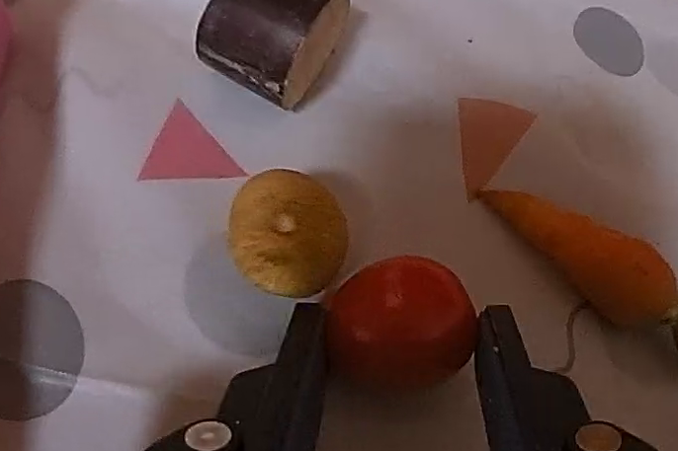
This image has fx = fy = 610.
The orange carrot near [588, 254] is placed, relative to the red tomato-like fruit near [400, 313], to the right in this shot.
If the robot picked up the red tomato-like fruit near [400, 313], it would carry it to the yellow round fruit near [289, 231] by moving it to the left in the frame.
The way the yellow round fruit near [289, 231] must go, vertically in the frame, to land at the red tomato-like fruit near [400, 313] is down.
